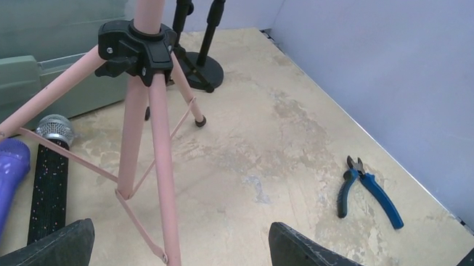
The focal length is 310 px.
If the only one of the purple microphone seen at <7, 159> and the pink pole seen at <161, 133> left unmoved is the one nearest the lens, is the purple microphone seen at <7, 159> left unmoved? No.
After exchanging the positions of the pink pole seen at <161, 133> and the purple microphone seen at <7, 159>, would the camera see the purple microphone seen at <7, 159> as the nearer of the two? Yes.
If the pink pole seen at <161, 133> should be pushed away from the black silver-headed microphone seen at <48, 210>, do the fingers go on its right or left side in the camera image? Left.
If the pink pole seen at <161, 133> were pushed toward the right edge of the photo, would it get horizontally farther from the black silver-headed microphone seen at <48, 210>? Yes.
